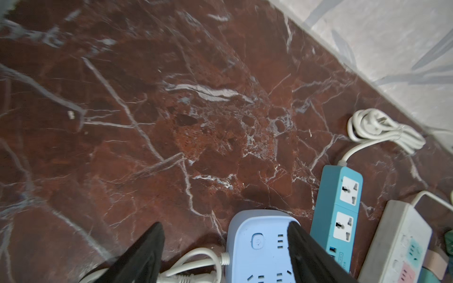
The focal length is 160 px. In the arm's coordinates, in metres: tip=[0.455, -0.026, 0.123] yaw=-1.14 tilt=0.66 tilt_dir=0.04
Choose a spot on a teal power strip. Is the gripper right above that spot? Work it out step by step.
Teal power strip: at (334, 224)
Where the gripper would land: (198, 195)
Error right in the picture ≈ 0.191 m
Error up in the picture ≈ -0.043 m
Picture right, in the arm's axes = (cos(yaw), sin(yaw)) = (cos(-1.14), sin(-1.14)) = (0.418, -0.909)
Picture up, in the arm's axes = (-sin(yaw), cos(yaw)) = (0.909, 0.418)
Move = error right × picture right + error up × picture up = 0.191 × (0.418, -0.909) + (-0.043) × (0.909, 0.418) = (0.041, -0.192) m
Target = tip + move = (0.455, -0.026) + (0.041, -0.192) = (0.496, -0.218) m
Distance to move = √(0.041² + (-0.192)²) = 0.196 m
Lined up (within 0.02 m)? 0.196 ≥ 0.02, so no
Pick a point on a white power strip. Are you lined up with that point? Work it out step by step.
White power strip: at (394, 260)
Where the gripper would land: (198, 195)
Error right in the picture ≈ 0.312 m
Error up in the picture ≈ -0.107 m
Picture right, in the arm's axes = (cos(yaw), sin(yaw)) = (cos(-1.14), sin(-1.14)) = (0.418, -0.909)
Picture up, in the arm's axes = (-sin(yaw), cos(yaw)) = (0.909, 0.418)
Move = error right × picture right + error up × picture up = 0.312 × (0.418, -0.909) + (-0.107) × (0.909, 0.418) = (0.033, -0.328) m
Target = tip + move = (0.455, -0.026) + (0.033, -0.328) = (0.488, -0.354) m
Distance to move = √(0.033² + (-0.328)²) = 0.330 m
Lined up (within 0.02 m)? 0.330 ≥ 0.02, so no
